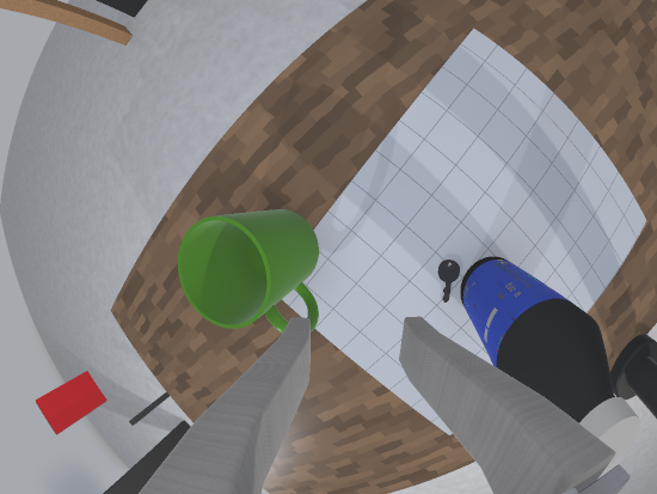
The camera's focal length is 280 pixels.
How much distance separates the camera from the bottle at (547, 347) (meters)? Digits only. 0.096
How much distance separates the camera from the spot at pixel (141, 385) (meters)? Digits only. 1.643
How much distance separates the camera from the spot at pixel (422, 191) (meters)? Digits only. 0.245
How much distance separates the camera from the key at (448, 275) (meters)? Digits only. 0.247
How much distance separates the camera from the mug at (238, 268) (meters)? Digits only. 0.269
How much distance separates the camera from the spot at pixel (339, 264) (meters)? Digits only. 0.275
